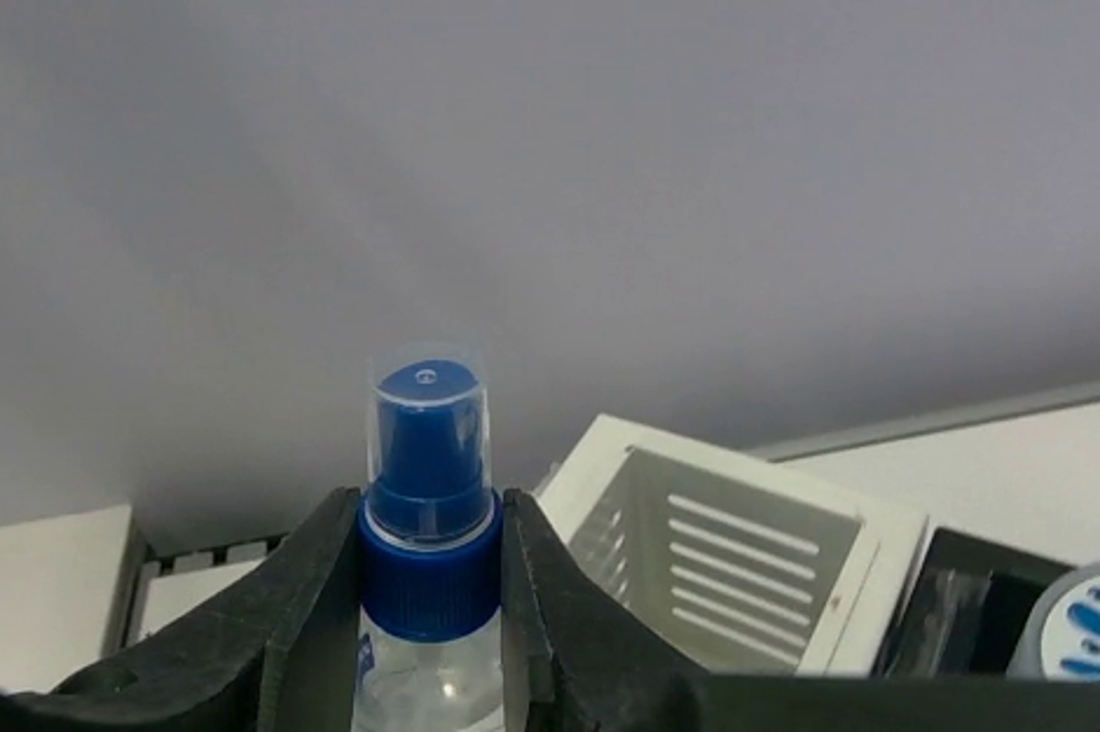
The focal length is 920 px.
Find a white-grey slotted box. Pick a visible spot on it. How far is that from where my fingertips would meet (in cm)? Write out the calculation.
Where the fingertips would meet: pixel (431, 513), depth: about 14.9 cm
White-grey slotted box: pixel (766, 567), depth: about 29.6 cm
Forward = object depth - fingertip depth = 29.6 - 14.9 = 14.7 cm
Right of the fingertips: about 10.2 cm
Down from the fingertips: about 3.6 cm
Distance = sqrt(forward^2 + right^2 + down^2) = sqrt(14.7^2 + 10.2^2 + 3.6^2) = 18.3 cm
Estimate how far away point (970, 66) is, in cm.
38.2
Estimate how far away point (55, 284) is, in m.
0.404
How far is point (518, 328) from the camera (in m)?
0.445
